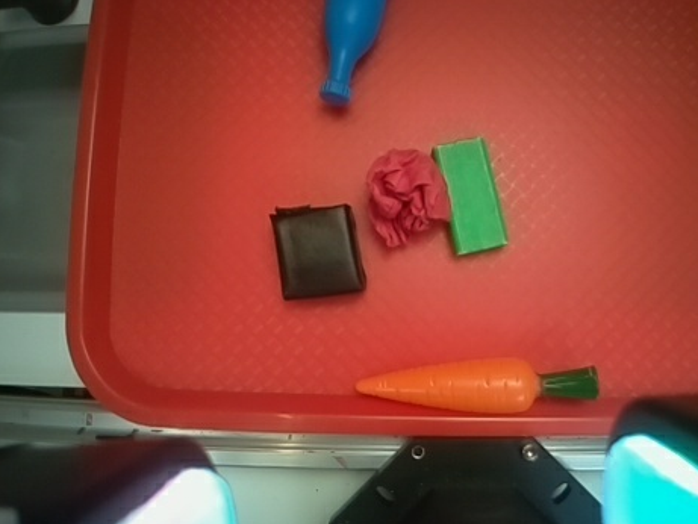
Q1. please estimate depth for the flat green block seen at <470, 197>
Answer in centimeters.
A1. About 27 centimeters

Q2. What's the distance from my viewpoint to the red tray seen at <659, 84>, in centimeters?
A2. About 29 centimeters

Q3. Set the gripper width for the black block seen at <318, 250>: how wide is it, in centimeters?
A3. About 4 centimeters

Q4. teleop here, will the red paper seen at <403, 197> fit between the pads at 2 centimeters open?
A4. No

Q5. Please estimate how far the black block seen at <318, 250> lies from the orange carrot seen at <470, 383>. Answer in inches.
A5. About 4 inches

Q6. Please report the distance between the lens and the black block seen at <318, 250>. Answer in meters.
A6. About 0.26 meters

